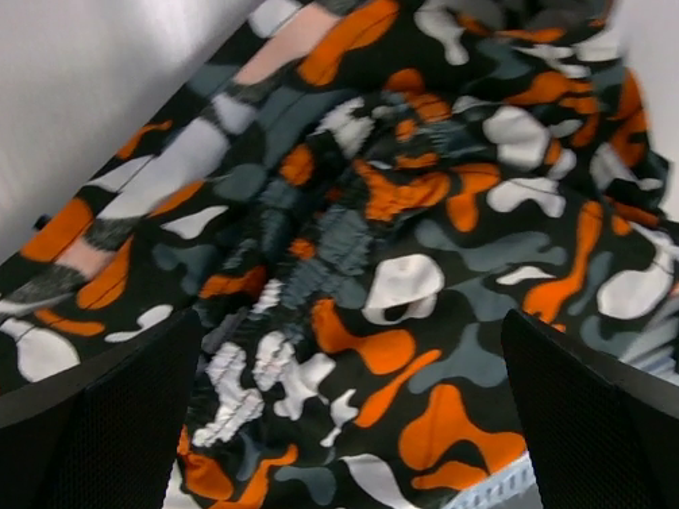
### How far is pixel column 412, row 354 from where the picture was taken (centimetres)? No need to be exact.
It's about 25 centimetres away.

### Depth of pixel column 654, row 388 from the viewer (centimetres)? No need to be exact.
Approximately 9 centimetres.

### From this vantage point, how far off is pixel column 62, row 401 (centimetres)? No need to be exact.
9 centimetres.

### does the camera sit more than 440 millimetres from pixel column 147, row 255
No

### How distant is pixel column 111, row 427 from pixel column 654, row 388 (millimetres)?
Around 98 millimetres.

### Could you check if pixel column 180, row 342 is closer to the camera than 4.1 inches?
No

